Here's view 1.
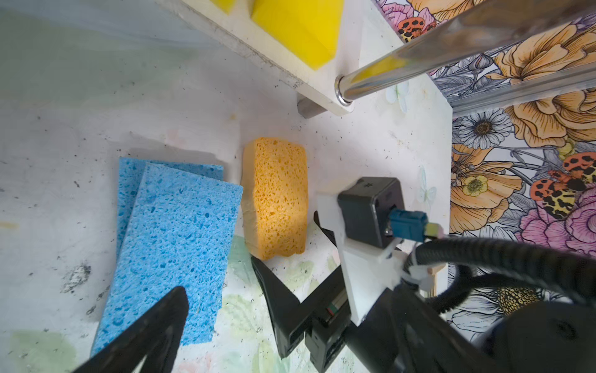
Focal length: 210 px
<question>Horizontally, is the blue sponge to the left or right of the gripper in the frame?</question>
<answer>left</answer>
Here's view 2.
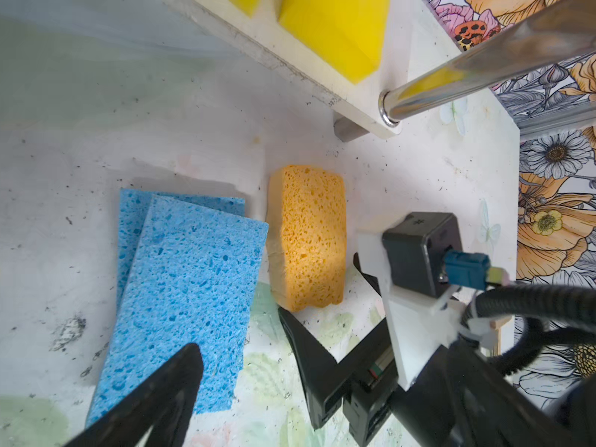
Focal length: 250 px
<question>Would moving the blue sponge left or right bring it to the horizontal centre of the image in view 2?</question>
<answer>right</answer>
